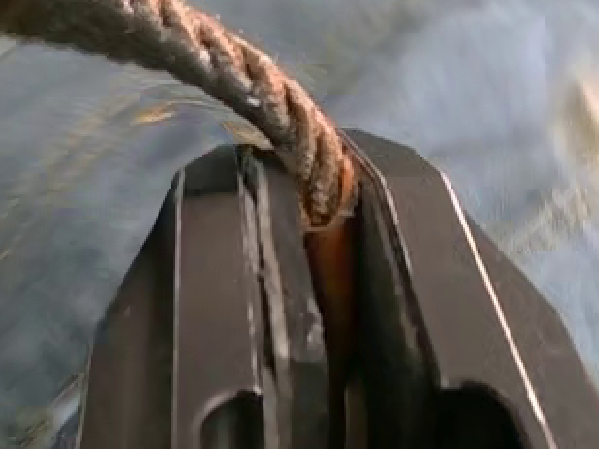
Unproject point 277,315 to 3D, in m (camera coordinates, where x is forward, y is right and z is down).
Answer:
(0.065, -0.002, 0.008)

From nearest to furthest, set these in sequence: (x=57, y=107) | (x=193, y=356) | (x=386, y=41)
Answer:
1. (x=193, y=356)
2. (x=57, y=107)
3. (x=386, y=41)

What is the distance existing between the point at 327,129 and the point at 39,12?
0.031 metres

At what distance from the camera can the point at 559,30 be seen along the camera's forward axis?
0.327 metres

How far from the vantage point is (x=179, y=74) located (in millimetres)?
74

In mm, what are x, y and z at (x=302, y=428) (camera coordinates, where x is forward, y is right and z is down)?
(65, 0, 17)

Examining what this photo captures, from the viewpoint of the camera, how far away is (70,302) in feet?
0.543

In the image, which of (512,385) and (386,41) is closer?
(512,385)

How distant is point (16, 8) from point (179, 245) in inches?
1.15

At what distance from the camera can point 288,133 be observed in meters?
0.075

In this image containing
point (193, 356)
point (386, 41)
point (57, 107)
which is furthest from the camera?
point (386, 41)

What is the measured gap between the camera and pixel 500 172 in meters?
0.254

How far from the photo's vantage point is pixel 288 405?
0.209ft

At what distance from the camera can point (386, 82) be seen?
247 mm

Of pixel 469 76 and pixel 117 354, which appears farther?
pixel 469 76

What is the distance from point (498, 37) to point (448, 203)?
23.8 cm

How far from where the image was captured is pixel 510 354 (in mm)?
64

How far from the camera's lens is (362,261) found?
0.243 feet

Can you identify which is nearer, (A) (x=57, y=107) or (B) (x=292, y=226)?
(B) (x=292, y=226)

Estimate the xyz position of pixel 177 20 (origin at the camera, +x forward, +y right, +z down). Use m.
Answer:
(0.071, -0.012, -0.019)

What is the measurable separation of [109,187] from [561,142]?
0.558ft

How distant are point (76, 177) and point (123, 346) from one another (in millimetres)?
132
